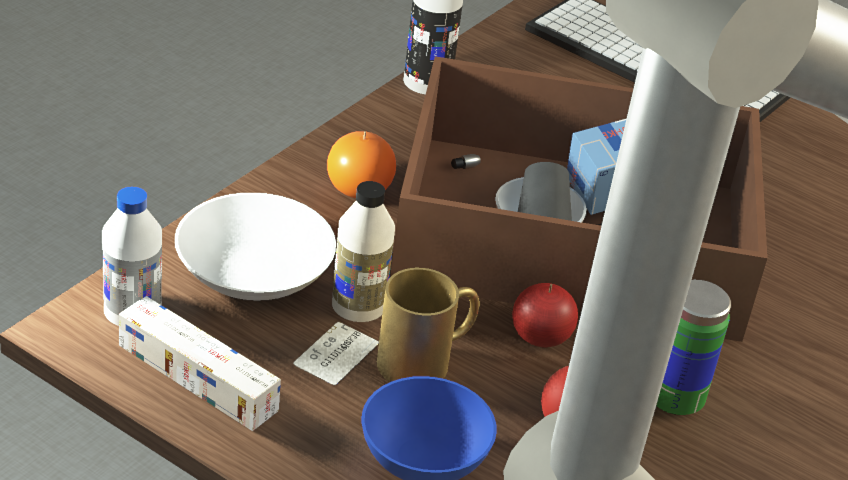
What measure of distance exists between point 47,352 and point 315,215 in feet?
1.12

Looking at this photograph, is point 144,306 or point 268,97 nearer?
point 144,306

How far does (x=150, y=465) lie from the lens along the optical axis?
8.413 ft

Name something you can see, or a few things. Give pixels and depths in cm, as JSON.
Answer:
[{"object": "jar", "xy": [695, 349], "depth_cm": 164.9}, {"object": "mug", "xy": [421, 333], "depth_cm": 165.4}]

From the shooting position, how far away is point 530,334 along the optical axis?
174.5 cm

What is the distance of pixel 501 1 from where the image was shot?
151.46 inches

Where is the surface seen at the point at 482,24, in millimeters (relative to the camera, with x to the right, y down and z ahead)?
(83, -306, 2310)

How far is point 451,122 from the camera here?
6.702 ft

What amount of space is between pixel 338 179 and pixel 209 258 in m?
0.19

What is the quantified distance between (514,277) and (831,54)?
0.70 m

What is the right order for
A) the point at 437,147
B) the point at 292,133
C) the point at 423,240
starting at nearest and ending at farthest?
the point at 423,240, the point at 437,147, the point at 292,133

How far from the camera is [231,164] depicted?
10.563 ft

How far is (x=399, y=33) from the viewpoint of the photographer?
3.68m

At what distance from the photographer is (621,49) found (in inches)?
89.07

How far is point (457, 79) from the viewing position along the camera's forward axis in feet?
6.57

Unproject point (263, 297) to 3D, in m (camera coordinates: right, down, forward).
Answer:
(-0.172, 0.062, 1.744)

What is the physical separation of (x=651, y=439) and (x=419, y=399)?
0.24 m

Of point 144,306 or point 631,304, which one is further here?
point 144,306
